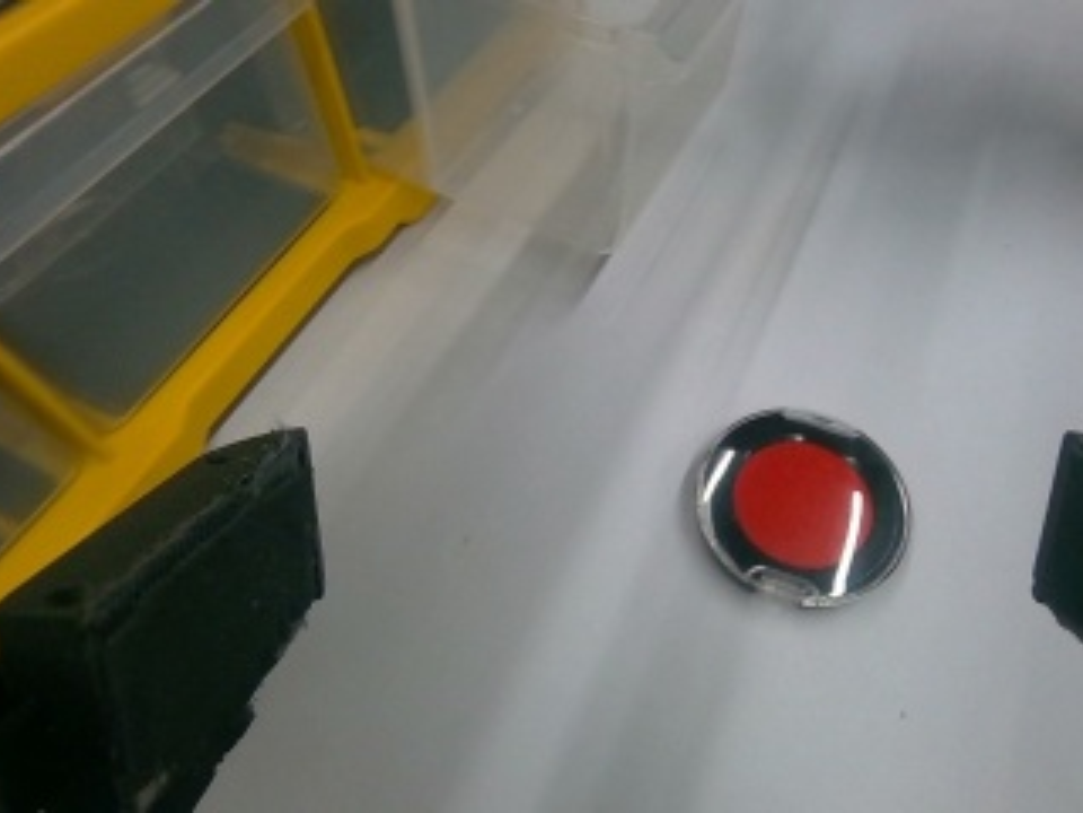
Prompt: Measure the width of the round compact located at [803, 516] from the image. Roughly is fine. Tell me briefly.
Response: 6 cm wide.

